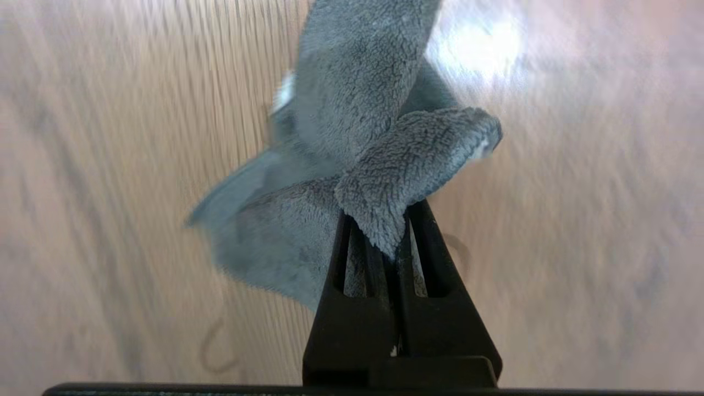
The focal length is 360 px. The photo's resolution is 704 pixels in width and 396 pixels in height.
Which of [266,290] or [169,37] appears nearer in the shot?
[169,37]

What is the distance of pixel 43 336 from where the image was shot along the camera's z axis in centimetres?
30.2

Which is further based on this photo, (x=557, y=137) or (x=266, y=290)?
(x=266, y=290)

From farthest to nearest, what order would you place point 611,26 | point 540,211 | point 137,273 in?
point 137,273 → point 540,211 → point 611,26

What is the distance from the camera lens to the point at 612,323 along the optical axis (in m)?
0.254

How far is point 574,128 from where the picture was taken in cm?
18.7

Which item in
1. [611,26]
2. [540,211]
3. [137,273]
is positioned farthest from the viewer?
[137,273]

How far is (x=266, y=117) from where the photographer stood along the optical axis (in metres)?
0.198

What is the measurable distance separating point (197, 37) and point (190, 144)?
0.195 feet

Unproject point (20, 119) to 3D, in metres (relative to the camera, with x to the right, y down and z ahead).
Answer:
(-0.191, -0.049, 0.206)

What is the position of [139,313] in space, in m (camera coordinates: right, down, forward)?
(-0.169, 0.088, 0.285)

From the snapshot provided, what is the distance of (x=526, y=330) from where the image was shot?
260 millimetres

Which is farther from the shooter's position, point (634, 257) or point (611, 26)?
point (634, 257)

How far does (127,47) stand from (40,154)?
0.094 metres

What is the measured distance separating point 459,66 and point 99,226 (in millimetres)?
255

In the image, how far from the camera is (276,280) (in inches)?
9.96

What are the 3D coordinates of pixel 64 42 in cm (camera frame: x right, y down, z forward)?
(-14.9, -8.4, 18.4)

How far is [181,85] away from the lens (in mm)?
191

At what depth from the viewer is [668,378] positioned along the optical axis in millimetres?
280

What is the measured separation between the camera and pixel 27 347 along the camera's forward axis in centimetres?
30.9

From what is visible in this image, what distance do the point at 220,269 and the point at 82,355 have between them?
168 mm

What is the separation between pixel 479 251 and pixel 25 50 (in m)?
0.279

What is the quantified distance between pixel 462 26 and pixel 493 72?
0.091 ft
